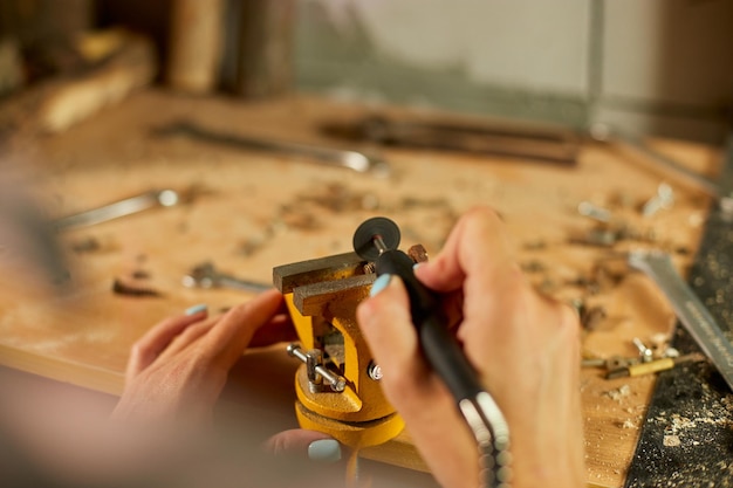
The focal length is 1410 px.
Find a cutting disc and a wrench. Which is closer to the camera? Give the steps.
Cutting disc: at (372, 233), depth ≈ 76.0 cm
Wrench: at (281, 146), depth ≈ 119.8 cm
Depths: 76.0 < 119.8
Closer to the camera: cutting disc
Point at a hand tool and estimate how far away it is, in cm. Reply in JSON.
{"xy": [465, 138], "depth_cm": 123.6}
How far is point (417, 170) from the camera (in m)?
1.170
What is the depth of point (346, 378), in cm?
77.2
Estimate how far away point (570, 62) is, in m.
1.297
